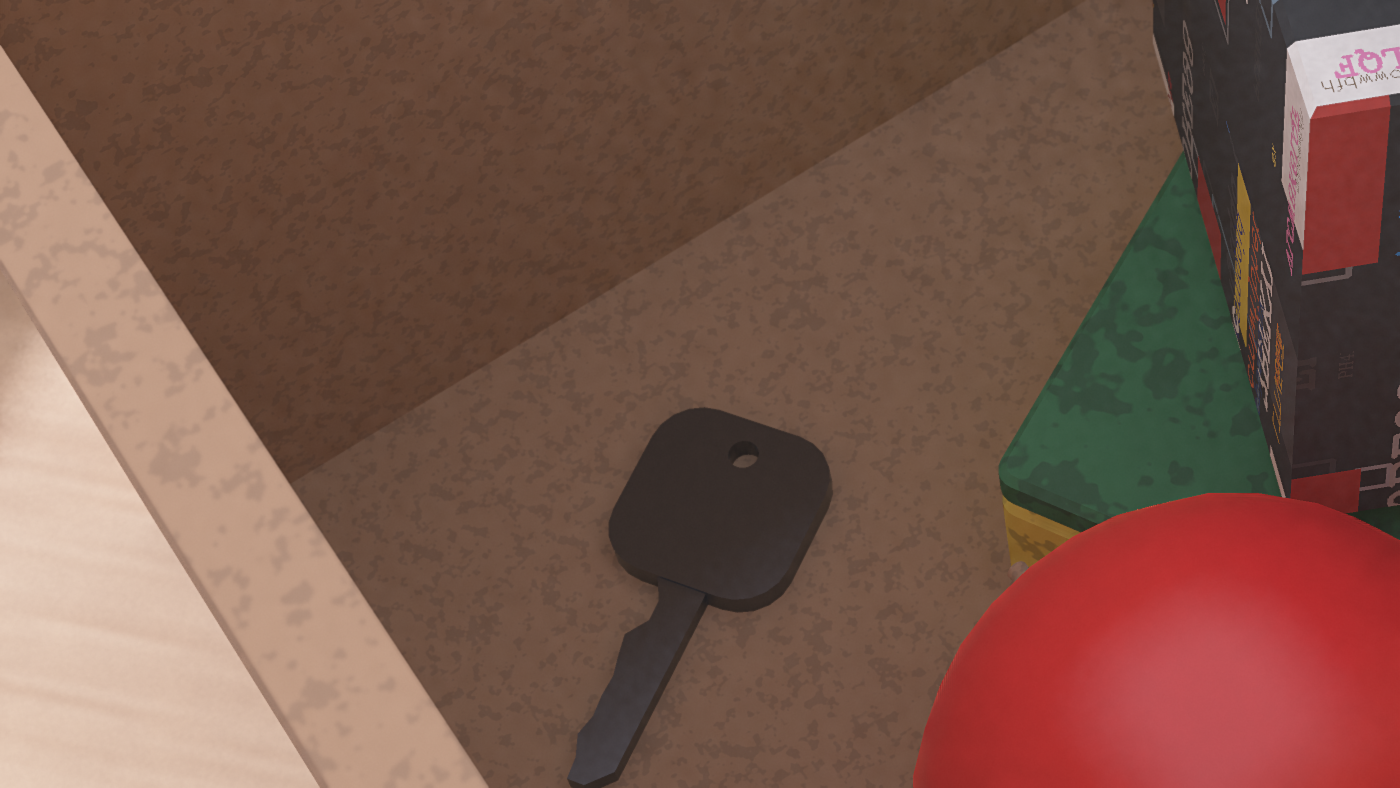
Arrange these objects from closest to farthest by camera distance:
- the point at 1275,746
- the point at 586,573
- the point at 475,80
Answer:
the point at 1275,746 < the point at 475,80 < the point at 586,573

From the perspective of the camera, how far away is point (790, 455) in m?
0.40

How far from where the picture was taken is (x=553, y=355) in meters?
0.42

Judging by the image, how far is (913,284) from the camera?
1.366 ft

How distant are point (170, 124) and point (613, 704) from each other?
92mm

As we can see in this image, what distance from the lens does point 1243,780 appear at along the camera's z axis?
0.975 feet

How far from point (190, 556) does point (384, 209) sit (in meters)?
0.17

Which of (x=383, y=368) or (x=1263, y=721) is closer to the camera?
(x=1263, y=721)

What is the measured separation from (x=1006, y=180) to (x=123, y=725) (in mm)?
138

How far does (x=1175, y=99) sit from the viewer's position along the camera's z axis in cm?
38.4

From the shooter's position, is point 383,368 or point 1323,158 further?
point 383,368

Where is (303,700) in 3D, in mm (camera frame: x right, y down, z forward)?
(-26, 20, 206)

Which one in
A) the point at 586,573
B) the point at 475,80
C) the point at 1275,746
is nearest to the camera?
the point at 1275,746

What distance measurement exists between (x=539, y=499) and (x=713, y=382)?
0.092 ft

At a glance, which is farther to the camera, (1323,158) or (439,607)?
(439,607)

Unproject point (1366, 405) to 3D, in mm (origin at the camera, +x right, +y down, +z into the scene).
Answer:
(71, 1, 333)

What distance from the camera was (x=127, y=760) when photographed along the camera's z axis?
400 mm

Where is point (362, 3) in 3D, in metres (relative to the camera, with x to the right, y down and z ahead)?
(-0.039, -0.045, 0.356)

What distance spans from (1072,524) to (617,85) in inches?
3.18

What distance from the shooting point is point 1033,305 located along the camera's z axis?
412 millimetres

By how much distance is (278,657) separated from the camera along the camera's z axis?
20.8 cm

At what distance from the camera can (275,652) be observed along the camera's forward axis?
0.684ft

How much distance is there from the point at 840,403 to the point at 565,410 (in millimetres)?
37
